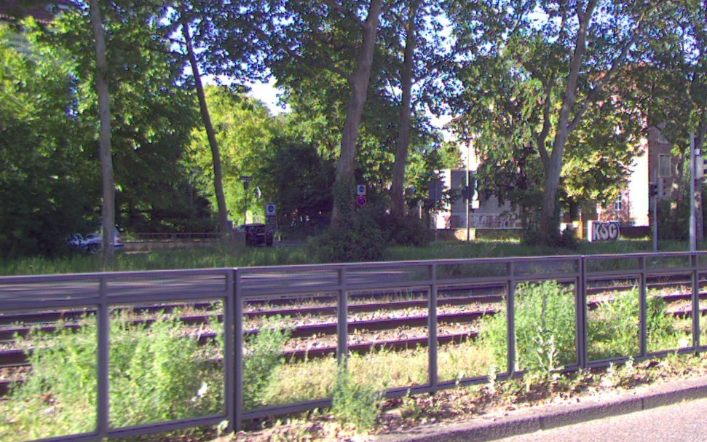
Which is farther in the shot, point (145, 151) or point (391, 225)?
point (145, 151)

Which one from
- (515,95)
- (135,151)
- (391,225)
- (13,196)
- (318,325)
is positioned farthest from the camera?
(515,95)

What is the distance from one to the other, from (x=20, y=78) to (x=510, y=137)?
1518 inches

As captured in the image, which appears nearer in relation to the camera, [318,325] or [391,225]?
[318,325]

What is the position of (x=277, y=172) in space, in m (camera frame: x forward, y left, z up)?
(54.72, 5.77, 3.55)

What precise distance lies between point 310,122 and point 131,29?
22.6 meters

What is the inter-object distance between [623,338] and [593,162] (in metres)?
51.3

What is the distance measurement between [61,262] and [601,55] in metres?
27.1

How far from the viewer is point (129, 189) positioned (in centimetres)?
3639

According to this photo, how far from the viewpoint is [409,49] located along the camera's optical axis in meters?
30.0

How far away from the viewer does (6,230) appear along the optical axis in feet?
66.5

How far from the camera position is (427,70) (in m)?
30.9

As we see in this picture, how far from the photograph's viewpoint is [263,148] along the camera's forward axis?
183 ft

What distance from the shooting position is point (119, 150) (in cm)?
3613

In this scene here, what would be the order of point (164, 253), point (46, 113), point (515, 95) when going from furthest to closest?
1. point (515, 95)
2. point (46, 113)
3. point (164, 253)

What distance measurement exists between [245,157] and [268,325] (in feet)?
159

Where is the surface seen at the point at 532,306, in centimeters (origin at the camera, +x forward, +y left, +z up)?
(590, -149, -68)

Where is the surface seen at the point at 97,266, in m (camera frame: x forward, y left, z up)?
(18.90, 6.58, -1.13)

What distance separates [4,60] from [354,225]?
19685mm

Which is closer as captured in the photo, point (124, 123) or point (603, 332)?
point (603, 332)

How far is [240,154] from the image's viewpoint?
188ft

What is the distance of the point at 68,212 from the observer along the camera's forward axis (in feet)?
70.1

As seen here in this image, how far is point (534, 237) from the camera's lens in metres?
28.1
